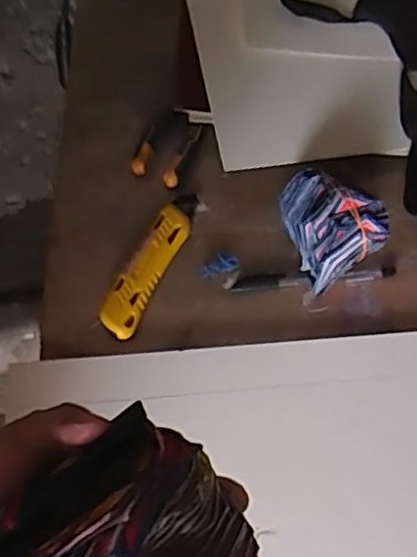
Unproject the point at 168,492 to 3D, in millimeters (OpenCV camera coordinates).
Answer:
(-16, 86, 273)

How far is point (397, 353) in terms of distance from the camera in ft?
1.83

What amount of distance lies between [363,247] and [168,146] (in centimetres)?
21.6

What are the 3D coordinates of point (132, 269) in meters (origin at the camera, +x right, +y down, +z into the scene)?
(-0.066, -0.008, 0.594)

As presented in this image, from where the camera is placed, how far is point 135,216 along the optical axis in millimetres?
632

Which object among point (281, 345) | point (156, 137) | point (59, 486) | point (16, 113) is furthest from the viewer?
point (16, 113)

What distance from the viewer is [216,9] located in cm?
61.5

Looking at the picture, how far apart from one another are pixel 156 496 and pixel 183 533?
0.69 inches

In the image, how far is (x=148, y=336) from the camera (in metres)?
0.58

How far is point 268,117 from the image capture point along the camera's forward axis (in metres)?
0.60

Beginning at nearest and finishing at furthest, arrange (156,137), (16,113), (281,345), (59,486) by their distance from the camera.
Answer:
1. (59,486)
2. (281,345)
3. (156,137)
4. (16,113)

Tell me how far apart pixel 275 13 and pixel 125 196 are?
0.22 metres

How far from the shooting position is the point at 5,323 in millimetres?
1358

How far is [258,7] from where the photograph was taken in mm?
622

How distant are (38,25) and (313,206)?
1.34 m

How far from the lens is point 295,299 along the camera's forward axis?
589 mm

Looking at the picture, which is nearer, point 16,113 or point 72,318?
point 72,318

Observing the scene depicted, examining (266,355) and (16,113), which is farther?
(16,113)

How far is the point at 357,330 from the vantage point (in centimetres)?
57.0

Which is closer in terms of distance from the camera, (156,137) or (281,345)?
(281,345)

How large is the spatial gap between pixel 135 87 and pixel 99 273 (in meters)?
0.20

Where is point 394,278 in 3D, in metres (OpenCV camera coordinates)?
(0.164, 0.000, 0.589)

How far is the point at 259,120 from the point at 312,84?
0.06 metres
